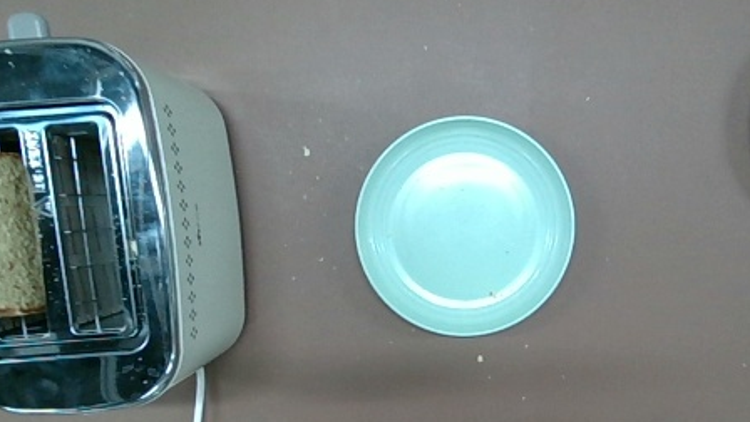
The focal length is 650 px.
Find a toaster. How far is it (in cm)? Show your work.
Position in the image: (123, 144)
Opposite edges: (56, 38), (117, 405)
Size in the image = sqrt((117 - 56)**2 + (405 - 38)**2) = 372 px
Real size ~ 24.2 cm
Depth = focal length * real size / size in the image = 650 * 24.2 / 372 = 42.3 cm
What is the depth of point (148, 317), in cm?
43.4
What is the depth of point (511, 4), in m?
0.583
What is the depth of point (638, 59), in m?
0.591
